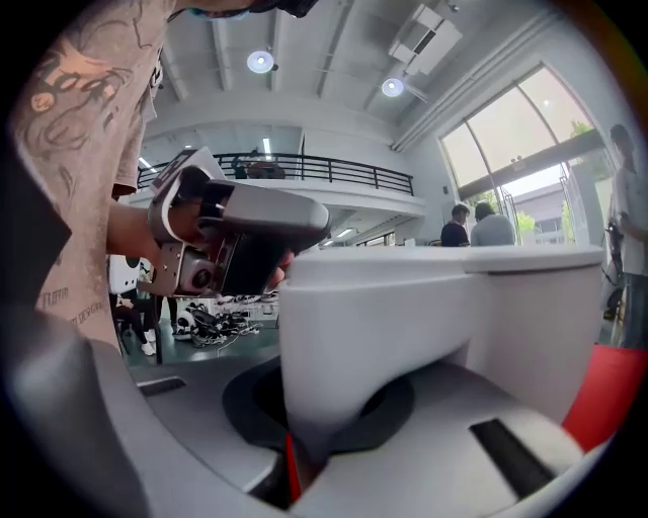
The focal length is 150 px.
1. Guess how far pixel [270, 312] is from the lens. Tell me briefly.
Seen from the camera, pixel [270, 312] lies at a depth of 238 centimetres.
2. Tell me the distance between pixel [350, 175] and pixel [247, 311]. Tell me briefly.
Measured in 3D, the distance from pixel [350, 175] to pixel [247, 311] is 333 centimetres.
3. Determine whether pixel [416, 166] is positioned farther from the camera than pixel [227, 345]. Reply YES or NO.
YES
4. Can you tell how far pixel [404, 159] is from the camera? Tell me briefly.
Pixel [404, 159] is at a depth of 341 centimetres.
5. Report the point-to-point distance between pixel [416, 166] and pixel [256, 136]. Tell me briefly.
The 3D distance between pixel [416, 166] and pixel [256, 136] comes to 450 centimetres.
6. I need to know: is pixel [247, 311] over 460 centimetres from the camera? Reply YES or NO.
NO
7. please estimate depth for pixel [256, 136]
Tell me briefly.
From where the picture was taken, pixel [256, 136] is about 354 centimetres away.
